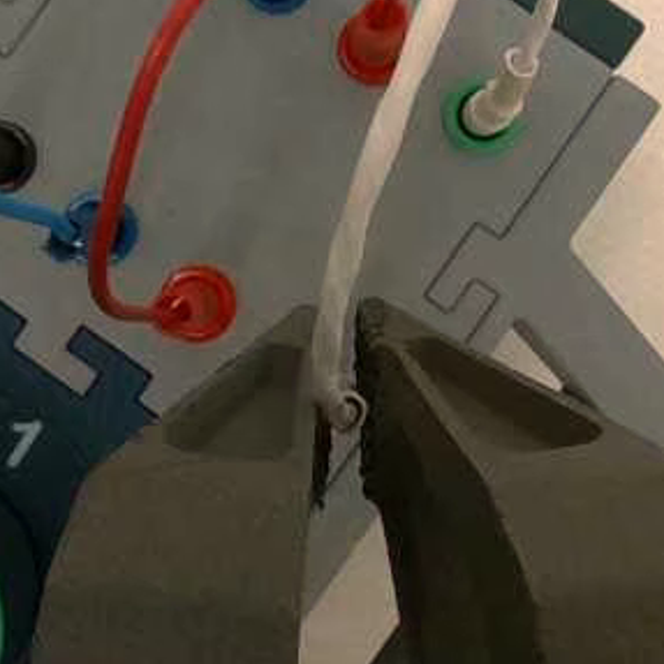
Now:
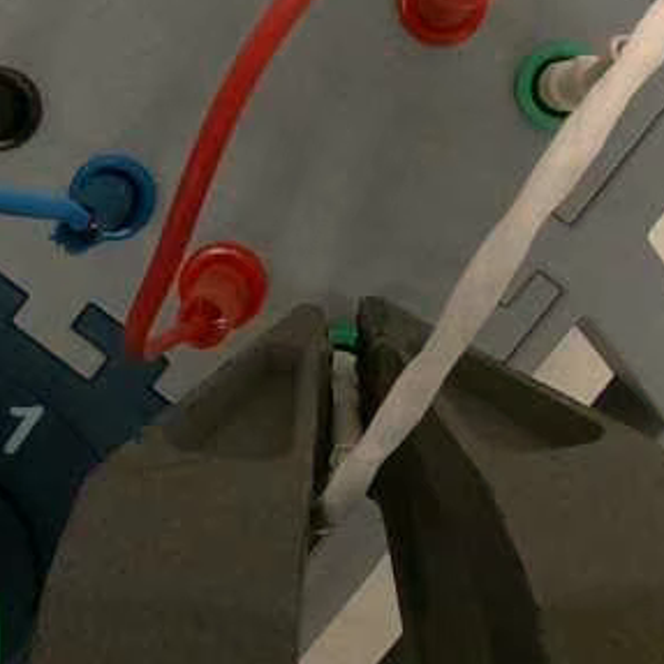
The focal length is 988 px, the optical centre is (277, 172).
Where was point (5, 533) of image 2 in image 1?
[3, 540]
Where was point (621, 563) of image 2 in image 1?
on the gripper
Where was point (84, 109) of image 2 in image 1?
[74, 155]
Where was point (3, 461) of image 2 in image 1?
[6, 474]
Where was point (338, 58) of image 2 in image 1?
[292, 113]
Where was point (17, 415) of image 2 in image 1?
[19, 431]
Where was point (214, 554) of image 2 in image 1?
on the gripper
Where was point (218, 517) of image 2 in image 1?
on the gripper
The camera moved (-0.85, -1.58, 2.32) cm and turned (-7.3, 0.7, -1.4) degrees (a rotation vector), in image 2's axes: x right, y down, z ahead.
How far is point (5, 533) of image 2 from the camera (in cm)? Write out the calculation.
Match in image 1: (3, 540)
Lens distortion: small
With the camera's turn undone = (3, 540) rotated by (7.3, -0.7, 1.4) degrees = (-7, 397)
Shift in y = 397 - 533 = -136 px
Pixels from centre = 397 - 172 = 225 px
Depth = (focal length * move down - pixels from centre * move ahead) / shift = (988 * (-1.58) - 225 * 2.32) / (-136) = (-1561.04 - 522) / (-136) = -2083.04 / (-136) = 15.3 cm
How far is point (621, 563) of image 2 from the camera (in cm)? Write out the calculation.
Match in image 1: it moves with the camera, so can't triangulate
Depth by eye ≈ 7.2 cm
